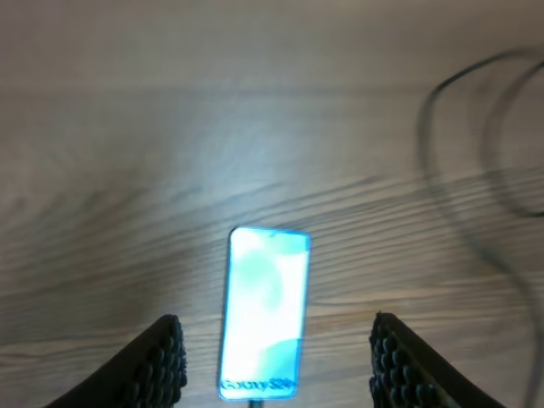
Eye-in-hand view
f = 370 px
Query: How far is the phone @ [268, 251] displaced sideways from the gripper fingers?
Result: 0.003 meters to the right.
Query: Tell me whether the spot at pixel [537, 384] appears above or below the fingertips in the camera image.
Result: Below.
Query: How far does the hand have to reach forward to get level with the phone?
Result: 0.219 meters.
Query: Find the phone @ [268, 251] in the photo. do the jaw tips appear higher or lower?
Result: Lower.
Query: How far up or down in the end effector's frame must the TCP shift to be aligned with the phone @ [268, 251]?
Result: 0.118 meters down.
